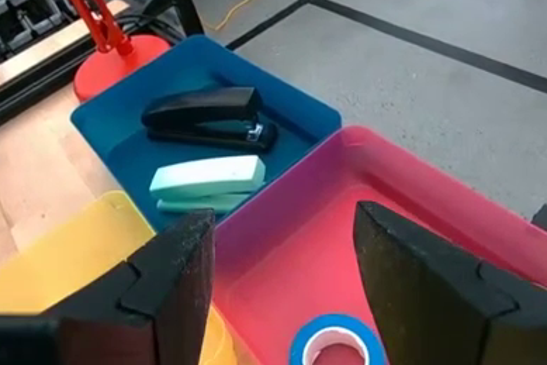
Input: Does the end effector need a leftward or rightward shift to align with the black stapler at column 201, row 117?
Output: left
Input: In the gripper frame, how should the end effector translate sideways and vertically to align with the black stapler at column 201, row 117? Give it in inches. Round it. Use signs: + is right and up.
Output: [-2, -3]
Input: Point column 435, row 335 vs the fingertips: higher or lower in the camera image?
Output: lower
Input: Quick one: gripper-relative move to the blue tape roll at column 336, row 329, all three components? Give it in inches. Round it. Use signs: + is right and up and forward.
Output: [2, -7, 6]
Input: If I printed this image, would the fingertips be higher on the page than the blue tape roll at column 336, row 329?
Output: yep
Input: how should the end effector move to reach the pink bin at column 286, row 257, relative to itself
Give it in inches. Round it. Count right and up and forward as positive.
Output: [1, -7, 9]
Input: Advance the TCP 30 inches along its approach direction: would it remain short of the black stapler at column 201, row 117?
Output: nope
